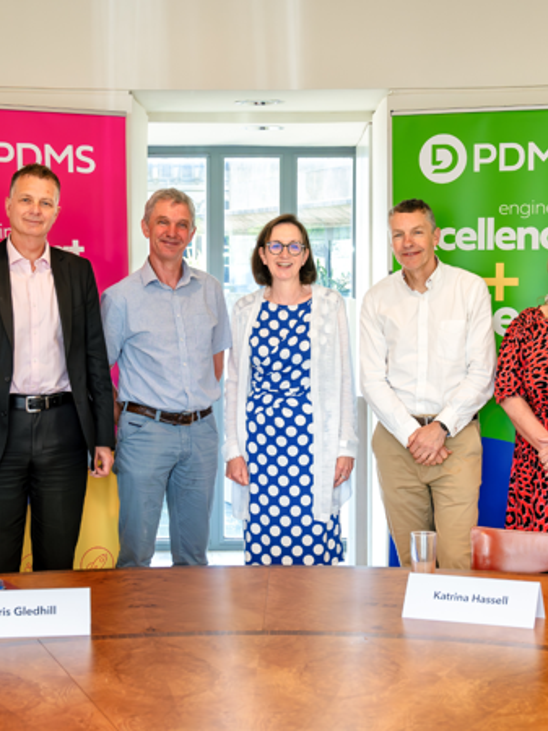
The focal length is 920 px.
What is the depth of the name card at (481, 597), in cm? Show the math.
Opposite edges: (405, 595), (543, 606)
Real span ~ 28.8 cm
Apparent span = sqrt((543 - 405)**2 + (606 - 595)**2) = 138 px
Distance from the camera = focal length * real span / apparent span = 920 * 28.8 / 138 = 192.0 cm
